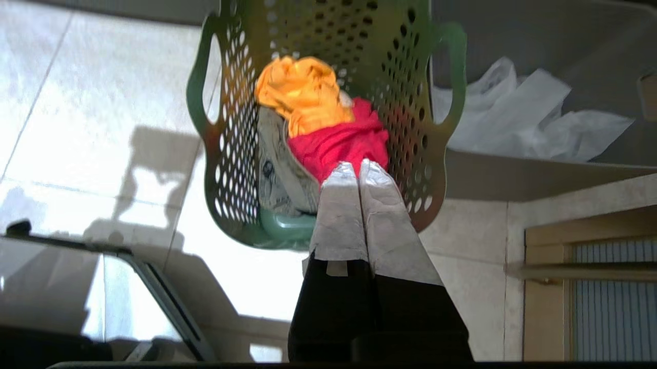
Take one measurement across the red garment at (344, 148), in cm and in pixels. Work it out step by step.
True span ≈ 15.2 cm
Edge pixels: (309, 171), (382, 126)
Span in pixels = √((382 - 309)² + (171 - 126)²) = 86 px
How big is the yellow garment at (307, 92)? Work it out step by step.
True span ≈ 12.9 cm
Edge pixels: (273, 108), (335, 80)
Span in pixels = √((335 - 273)² + (108 - 80)²) = 68 px
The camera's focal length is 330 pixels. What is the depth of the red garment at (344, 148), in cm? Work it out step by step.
Distance from the camera = focal length × true span / span in pixels = 330 × 15.2 / 86 = 58.3 cm
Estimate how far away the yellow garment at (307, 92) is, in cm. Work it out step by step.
Distance from the camera = focal length × true span / span in pixels = 330 × 12.9 / 68 = 62.6 cm
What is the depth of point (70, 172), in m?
0.653
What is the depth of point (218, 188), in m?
0.407
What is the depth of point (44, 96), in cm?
68.6
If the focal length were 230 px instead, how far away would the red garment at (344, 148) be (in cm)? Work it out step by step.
Distance from the camera = focal length × true span / span in pixels = 230 × 15.2 / 86 = 40.7 cm
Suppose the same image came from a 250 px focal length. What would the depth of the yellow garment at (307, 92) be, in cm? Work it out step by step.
Distance from the camera = focal length × true span / span in pixels = 250 × 12.9 / 68 = 47.4 cm
